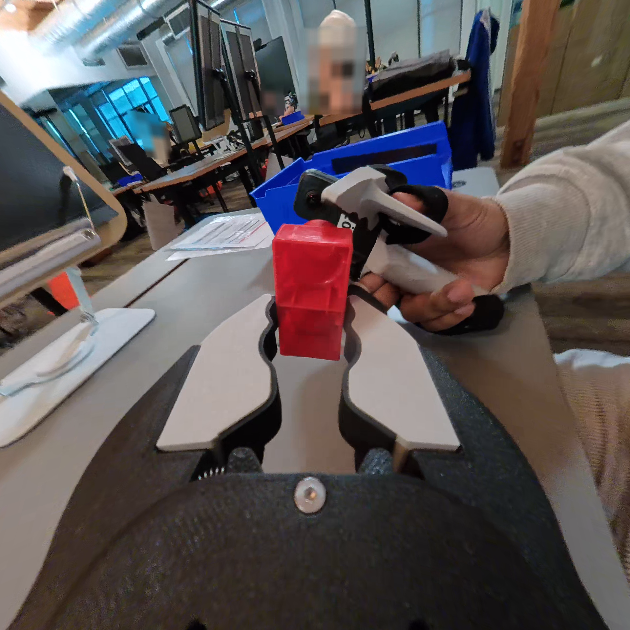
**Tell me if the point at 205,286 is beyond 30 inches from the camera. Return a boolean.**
False

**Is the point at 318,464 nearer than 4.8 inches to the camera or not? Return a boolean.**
False

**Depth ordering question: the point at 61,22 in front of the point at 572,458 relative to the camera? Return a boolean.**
False

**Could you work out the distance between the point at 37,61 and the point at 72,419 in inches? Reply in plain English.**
Estimated: 306.6 inches.

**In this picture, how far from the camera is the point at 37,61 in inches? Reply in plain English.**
Estimated at 182.0 inches.

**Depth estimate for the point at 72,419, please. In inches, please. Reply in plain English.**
The camera is 11.3 inches from the point at 72,419.

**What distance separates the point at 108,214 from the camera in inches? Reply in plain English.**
It's roughly 13.9 inches from the lens.

